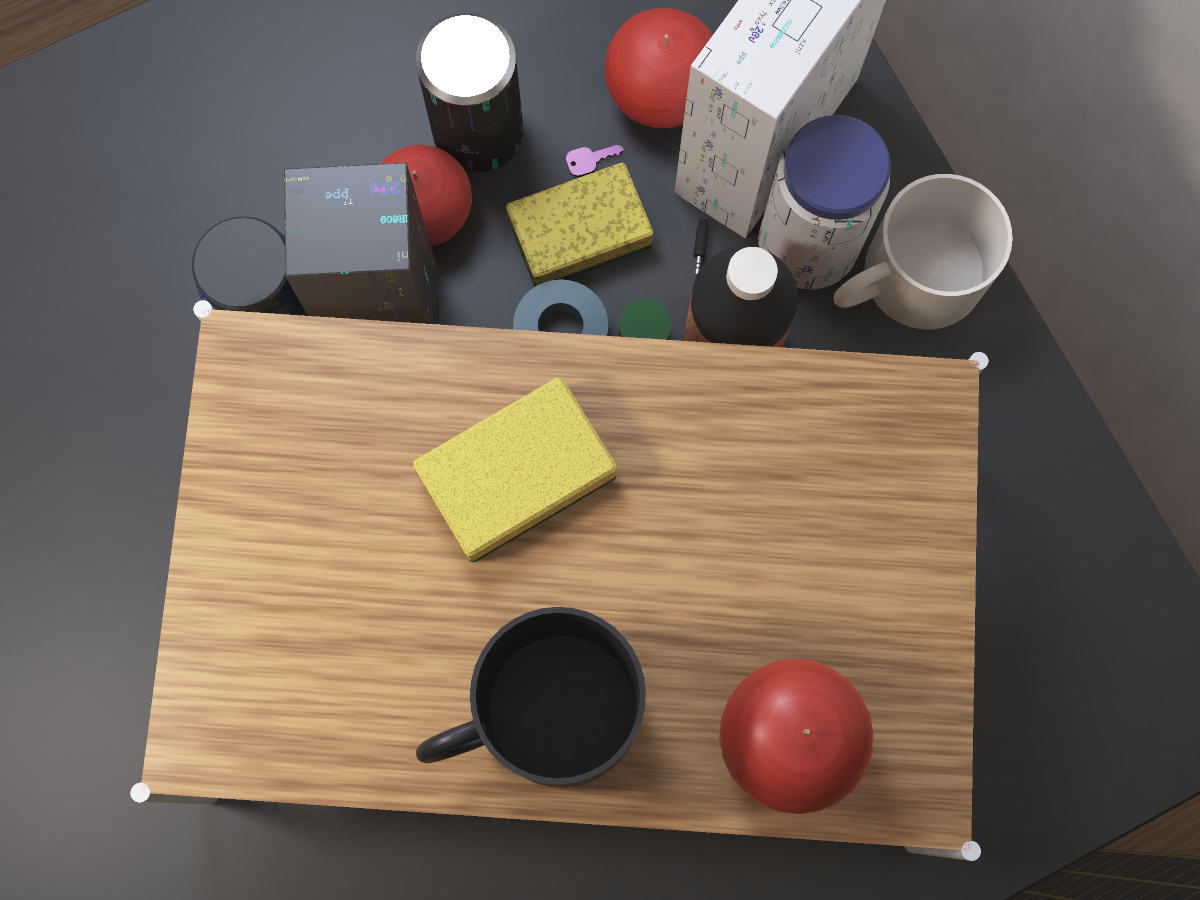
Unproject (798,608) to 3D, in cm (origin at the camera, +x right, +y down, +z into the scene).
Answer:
(11.5, 9.1, 92.3)

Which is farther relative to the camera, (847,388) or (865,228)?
(865,228)

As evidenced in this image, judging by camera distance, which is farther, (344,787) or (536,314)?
(536,314)

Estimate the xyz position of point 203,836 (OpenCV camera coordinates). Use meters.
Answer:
(-0.263, 0.256, 1.059)

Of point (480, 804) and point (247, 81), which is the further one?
point (247, 81)

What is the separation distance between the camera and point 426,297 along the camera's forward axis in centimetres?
104.4

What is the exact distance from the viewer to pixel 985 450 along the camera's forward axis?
111.8cm

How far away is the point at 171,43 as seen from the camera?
118.5 cm

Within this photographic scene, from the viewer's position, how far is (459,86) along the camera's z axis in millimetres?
1046

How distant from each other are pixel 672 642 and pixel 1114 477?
1.259ft

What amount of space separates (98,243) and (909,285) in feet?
1.885

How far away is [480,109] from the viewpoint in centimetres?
105.7

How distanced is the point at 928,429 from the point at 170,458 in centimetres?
52.2

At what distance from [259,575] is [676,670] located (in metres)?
0.247

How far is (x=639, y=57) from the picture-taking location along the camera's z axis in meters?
1.104

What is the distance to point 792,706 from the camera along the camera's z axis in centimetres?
83.7

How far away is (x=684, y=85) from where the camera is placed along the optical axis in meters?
1.106
